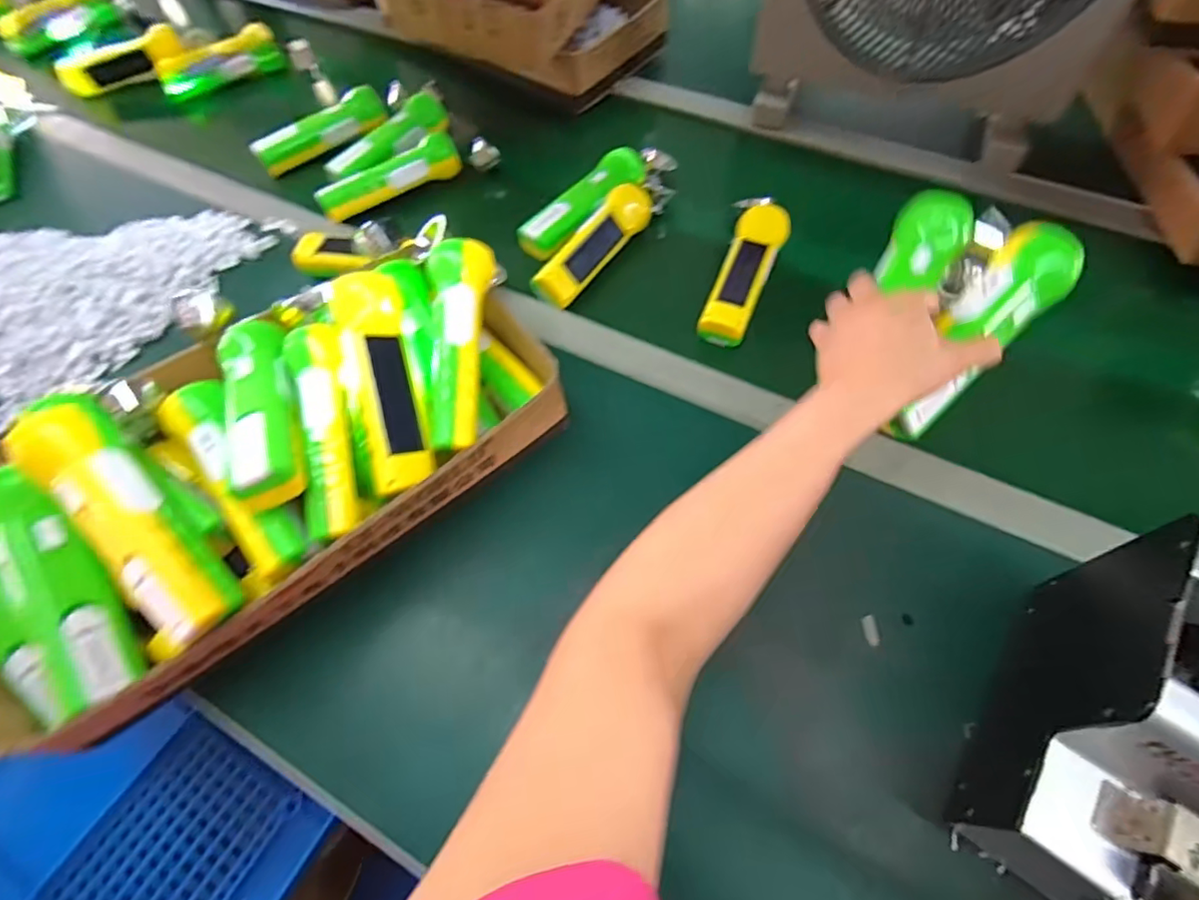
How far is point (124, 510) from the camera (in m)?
0.33
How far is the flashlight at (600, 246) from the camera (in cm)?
60.3
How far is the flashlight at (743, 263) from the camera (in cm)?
58.4
